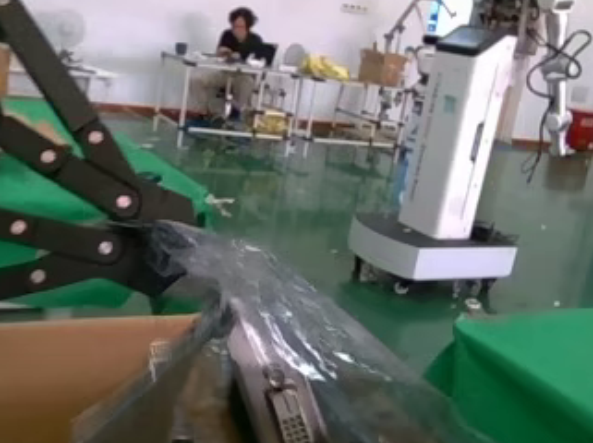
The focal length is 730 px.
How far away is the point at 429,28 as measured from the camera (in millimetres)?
6793

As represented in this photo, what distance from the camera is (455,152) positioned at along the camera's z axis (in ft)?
10.228

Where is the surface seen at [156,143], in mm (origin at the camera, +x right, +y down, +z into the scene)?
(-1063, -592, 5380)

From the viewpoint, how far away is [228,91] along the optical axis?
5.863 meters

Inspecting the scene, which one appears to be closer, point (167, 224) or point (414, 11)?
point (167, 224)

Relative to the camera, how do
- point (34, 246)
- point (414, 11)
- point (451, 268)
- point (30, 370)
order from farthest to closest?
point (414, 11), point (451, 268), point (30, 370), point (34, 246)

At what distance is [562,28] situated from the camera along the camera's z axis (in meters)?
3.131

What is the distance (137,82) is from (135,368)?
5.683 m

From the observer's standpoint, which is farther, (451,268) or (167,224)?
(451,268)

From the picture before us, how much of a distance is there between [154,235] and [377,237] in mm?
2976

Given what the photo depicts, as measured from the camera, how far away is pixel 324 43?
6498mm

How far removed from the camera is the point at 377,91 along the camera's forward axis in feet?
20.638

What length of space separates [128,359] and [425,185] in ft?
9.180

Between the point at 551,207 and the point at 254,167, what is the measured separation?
2.224 metres

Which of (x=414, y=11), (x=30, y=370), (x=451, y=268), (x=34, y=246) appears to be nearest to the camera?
(x=34, y=246)

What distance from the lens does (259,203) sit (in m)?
4.315

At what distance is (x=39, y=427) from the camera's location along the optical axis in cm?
52.0

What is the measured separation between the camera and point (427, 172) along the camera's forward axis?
3.231 meters

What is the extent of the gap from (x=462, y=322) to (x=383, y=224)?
217.5 centimetres

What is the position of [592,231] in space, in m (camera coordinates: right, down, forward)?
(1.952, 0.064, 4.984)

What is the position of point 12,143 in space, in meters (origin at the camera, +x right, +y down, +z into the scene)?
(-0.090, -0.025, 0.222)

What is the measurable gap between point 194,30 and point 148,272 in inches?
238.94

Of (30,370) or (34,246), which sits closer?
(34,246)
